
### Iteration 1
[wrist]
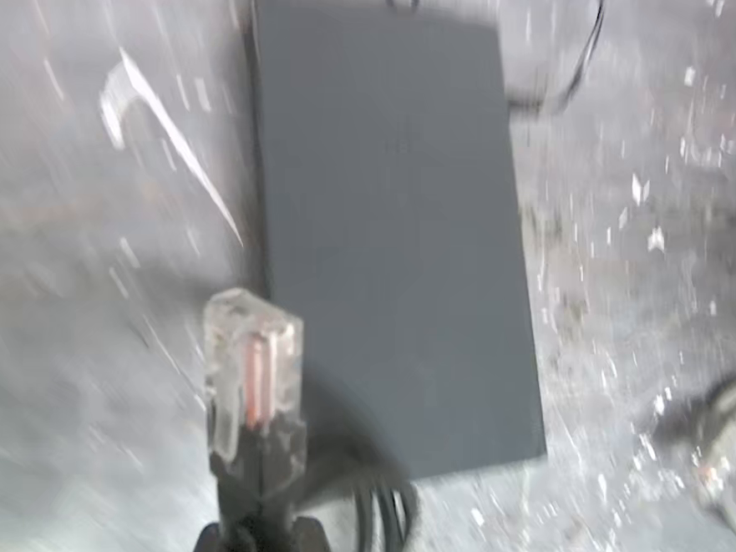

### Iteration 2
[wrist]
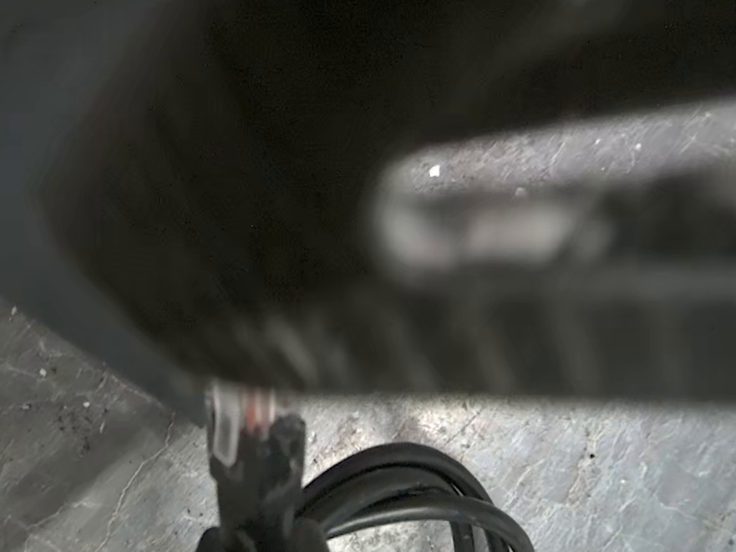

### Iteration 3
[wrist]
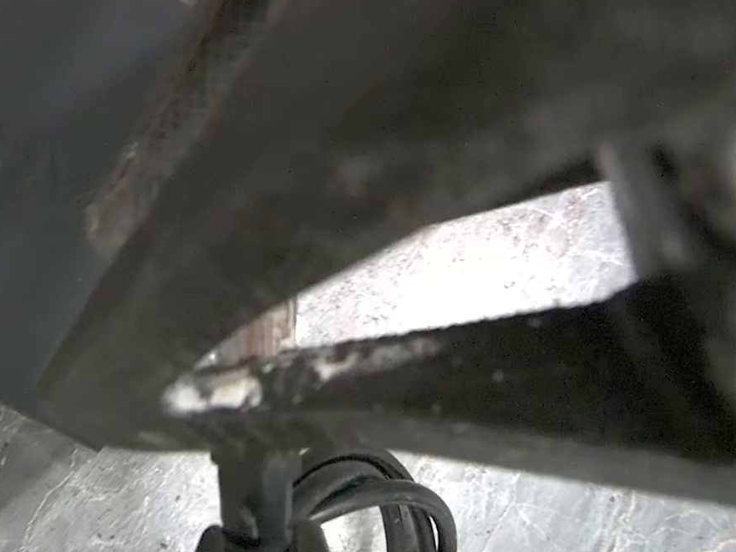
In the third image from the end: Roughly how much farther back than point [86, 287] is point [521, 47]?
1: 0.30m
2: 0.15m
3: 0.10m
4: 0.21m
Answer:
3
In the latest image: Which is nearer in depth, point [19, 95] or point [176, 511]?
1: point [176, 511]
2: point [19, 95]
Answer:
2
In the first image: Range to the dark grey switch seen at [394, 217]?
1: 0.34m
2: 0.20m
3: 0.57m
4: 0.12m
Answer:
2
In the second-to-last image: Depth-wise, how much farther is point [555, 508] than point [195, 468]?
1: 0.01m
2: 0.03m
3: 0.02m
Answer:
2
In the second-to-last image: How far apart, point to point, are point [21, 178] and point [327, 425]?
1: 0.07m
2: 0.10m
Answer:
2
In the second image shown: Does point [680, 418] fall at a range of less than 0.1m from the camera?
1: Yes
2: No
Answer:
2
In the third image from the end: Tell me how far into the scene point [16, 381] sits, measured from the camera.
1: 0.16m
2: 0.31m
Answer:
1
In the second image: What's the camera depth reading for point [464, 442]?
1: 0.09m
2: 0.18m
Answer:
2
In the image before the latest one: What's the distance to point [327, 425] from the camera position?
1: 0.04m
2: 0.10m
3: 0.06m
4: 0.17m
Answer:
4
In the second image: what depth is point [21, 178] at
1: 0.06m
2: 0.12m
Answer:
2
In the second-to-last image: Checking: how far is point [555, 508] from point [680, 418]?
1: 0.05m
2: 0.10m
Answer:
1
